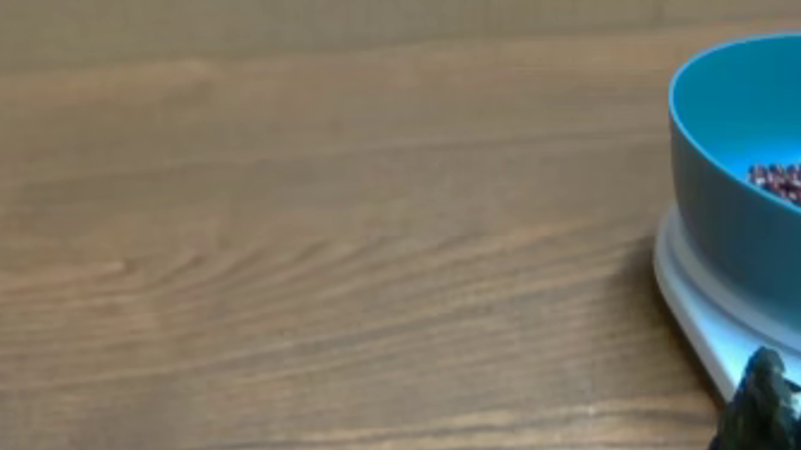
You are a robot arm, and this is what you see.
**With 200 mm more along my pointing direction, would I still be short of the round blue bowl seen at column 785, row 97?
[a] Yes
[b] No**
[a] Yes

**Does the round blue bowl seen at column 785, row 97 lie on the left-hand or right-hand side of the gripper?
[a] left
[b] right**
[b] right

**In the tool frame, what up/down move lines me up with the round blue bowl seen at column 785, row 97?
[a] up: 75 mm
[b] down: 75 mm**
[b] down: 75 mm

